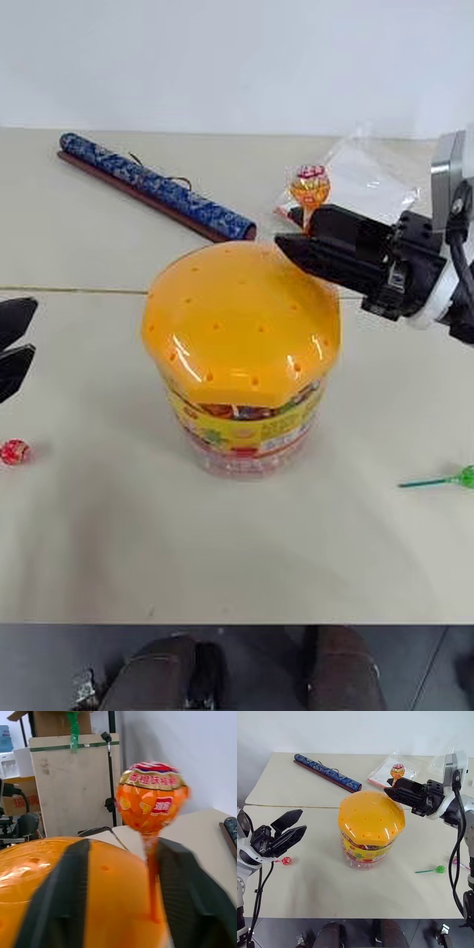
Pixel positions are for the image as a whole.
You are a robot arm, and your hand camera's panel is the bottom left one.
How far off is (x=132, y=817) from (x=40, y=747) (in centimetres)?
89.6

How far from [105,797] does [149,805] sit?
36.65 inches

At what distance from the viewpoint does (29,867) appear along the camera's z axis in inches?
5.23

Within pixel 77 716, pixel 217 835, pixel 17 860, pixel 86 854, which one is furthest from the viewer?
pixel 77 716

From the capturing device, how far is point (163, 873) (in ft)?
0.297

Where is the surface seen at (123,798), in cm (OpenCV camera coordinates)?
(0.2, -1.4, 10.1)

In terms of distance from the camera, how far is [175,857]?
3.20 inches

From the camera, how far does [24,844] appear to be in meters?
0.162

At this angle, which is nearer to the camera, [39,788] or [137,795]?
[137,795]

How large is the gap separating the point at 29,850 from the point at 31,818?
0.494 feet

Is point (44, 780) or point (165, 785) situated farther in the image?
point (44, 780)

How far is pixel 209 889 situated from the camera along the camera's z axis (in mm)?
67

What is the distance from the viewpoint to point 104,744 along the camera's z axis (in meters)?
0.931

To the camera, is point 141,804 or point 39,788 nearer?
point 141,804

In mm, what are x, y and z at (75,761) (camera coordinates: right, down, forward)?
(-182, -289, 922)

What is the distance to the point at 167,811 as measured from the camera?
96 mm

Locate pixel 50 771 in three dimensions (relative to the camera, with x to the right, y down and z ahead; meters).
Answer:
(-0.287, -0.243, 0.907)

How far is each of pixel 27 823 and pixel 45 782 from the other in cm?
67.8

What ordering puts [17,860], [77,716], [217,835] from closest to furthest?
[17,860]
[217,835]
[77,716]

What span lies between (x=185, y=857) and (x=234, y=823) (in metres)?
0.582

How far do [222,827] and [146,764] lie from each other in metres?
0.584

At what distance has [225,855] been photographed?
505 mm

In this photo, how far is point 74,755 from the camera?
0.912 meters
